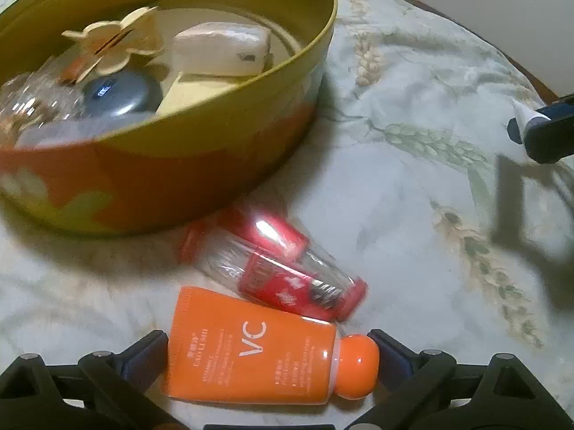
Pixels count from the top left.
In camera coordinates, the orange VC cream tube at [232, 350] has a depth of 13.3cm.
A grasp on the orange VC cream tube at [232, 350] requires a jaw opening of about 3.9cm.
